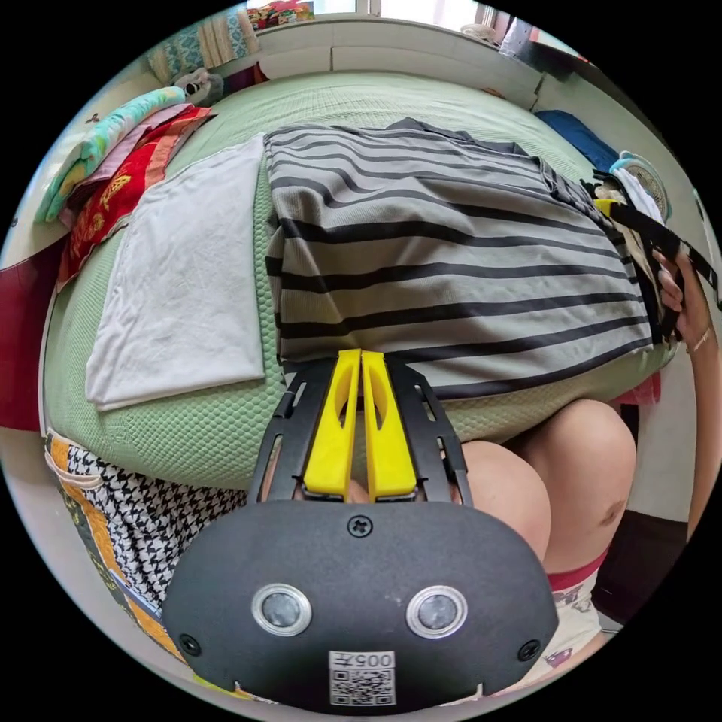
[request] Tell me the distance from the viewpoint to point (313, 341). Round it.
[reply] It's about 0.14 metres away.
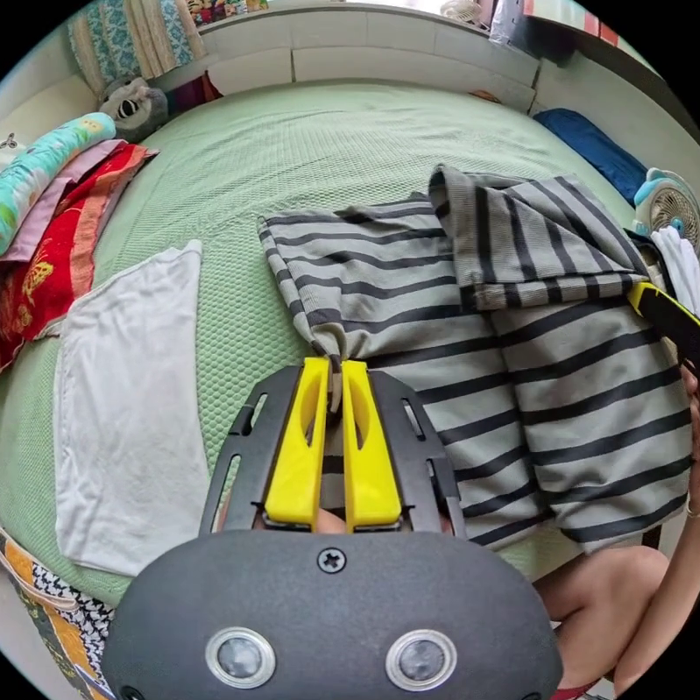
[request] Tell me the distance from the viewpoint to point (249, 237). Round it.
[reply] It's about 0.26 metres away.
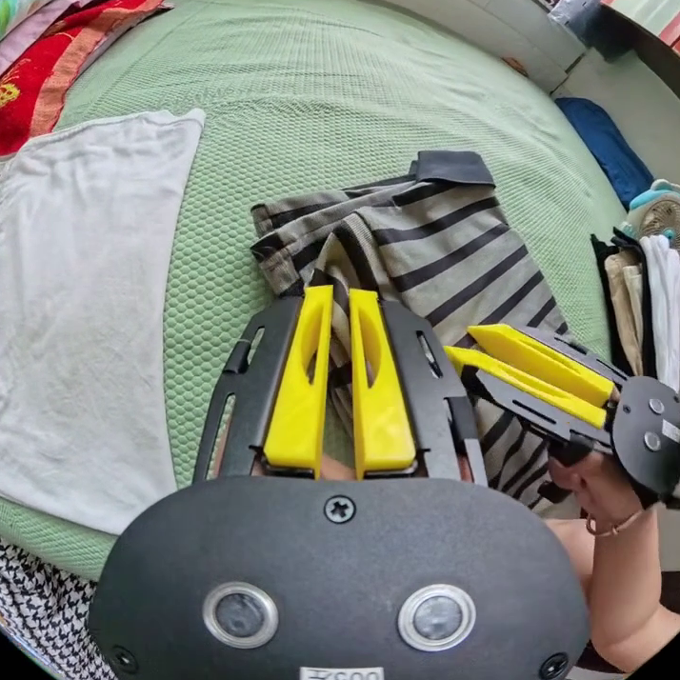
[request] Tell me the distance from the viewpoint to point (406, 467). Round it.
[reply] It's about 0.07 metres away.
